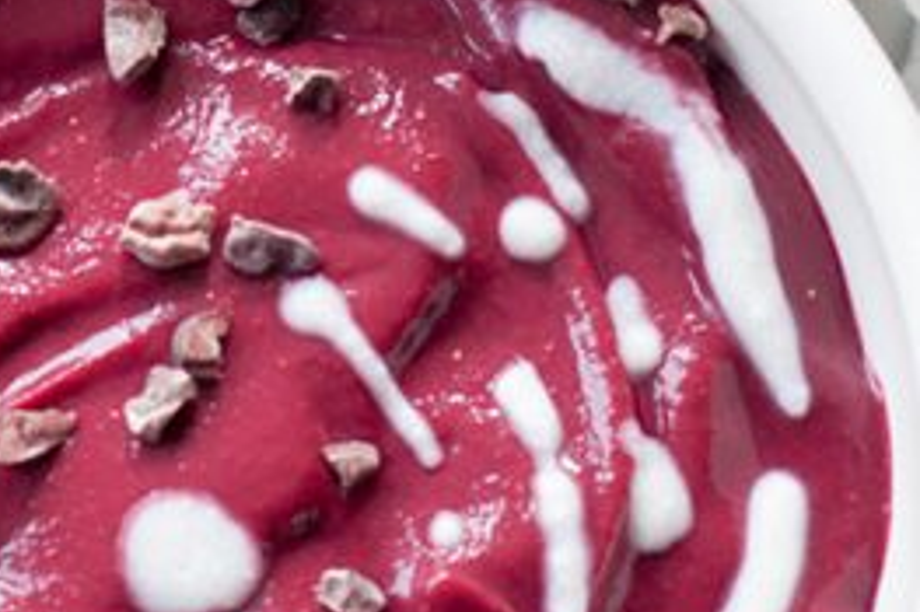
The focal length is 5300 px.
Determine the length of the white coconut cream drizzle at 694,183. Measure in cm. Answer in a sentence. That's around 4.3 centimetres.
please estimate depth for the white coconut cream drizzle at 694,183
Measure in cm. Answer in a sentence. It's 47.9 centimetres away.
